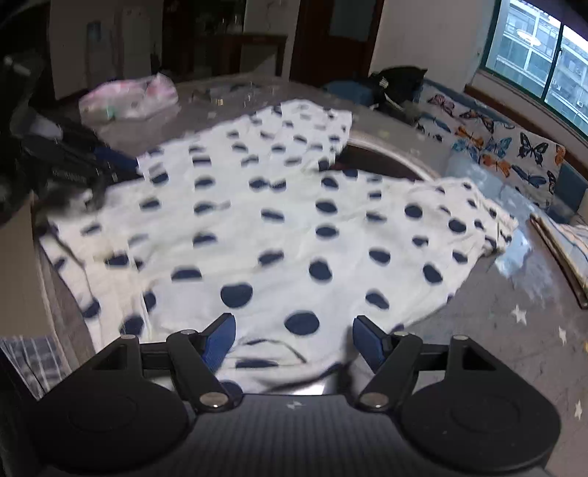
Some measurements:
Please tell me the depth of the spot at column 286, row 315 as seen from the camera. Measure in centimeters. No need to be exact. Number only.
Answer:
17
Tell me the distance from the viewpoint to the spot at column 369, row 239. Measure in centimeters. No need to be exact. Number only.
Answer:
25
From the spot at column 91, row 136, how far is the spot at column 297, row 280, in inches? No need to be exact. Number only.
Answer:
10
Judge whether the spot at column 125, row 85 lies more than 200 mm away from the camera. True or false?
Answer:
true
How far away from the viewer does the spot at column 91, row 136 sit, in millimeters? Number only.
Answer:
210
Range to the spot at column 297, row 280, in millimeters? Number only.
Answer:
196
